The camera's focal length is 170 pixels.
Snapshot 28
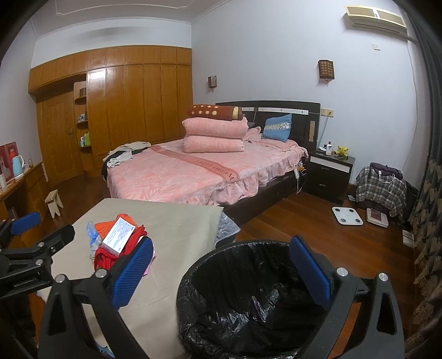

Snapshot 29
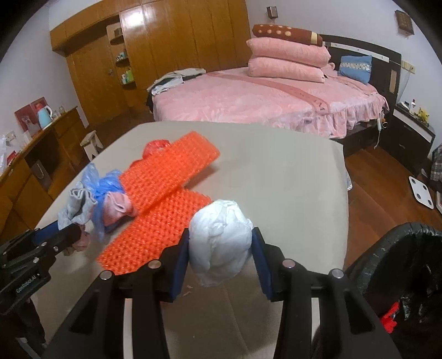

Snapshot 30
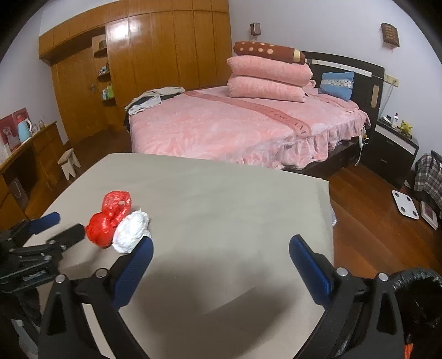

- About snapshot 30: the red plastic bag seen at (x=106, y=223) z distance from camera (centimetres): 18.2
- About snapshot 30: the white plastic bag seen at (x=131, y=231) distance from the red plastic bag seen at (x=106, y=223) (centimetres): 4.6
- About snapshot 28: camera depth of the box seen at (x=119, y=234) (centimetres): 37.4
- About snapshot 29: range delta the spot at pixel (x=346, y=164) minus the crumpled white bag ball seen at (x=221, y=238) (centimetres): 82.9
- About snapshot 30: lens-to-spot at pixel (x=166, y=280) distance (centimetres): 16.2
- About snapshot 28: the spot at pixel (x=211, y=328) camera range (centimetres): 31.1
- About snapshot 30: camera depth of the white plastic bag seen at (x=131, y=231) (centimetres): 17.5
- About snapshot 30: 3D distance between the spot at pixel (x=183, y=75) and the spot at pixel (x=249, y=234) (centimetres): 319.1
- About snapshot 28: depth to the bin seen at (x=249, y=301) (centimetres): 38.9
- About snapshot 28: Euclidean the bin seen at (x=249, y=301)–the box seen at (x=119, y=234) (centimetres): 39.2
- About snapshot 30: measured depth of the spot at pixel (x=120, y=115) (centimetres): 235.7
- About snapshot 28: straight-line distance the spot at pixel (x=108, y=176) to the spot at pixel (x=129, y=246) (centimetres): 132.6
